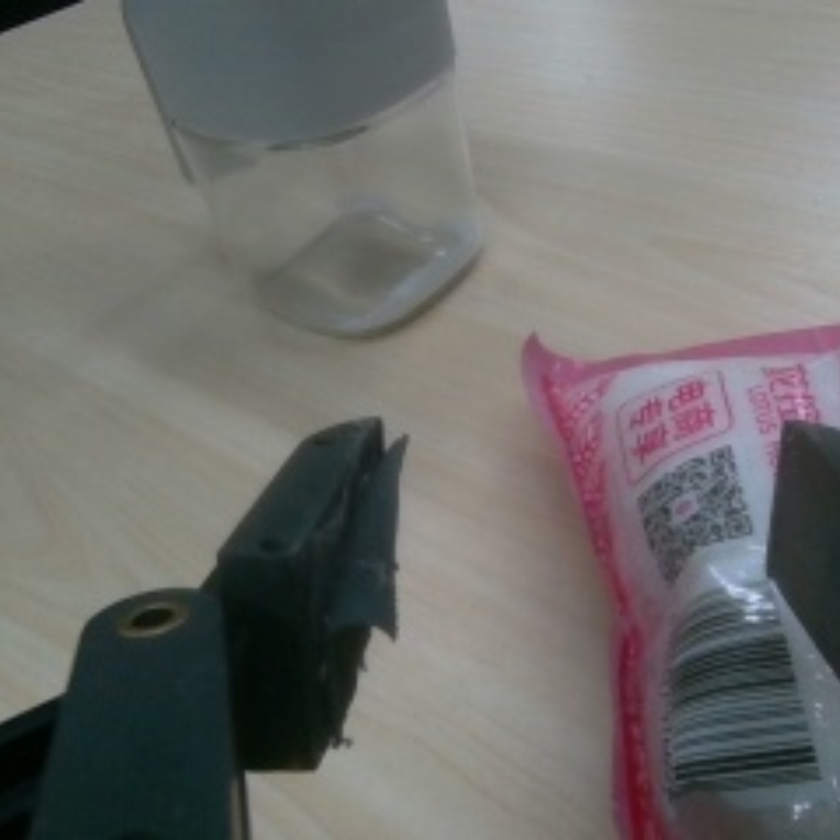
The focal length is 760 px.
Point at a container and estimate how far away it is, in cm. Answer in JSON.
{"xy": [302, 85], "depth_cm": 18.4}
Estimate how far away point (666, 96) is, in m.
0.344
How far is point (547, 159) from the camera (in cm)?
31.4
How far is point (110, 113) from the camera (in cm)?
40.3
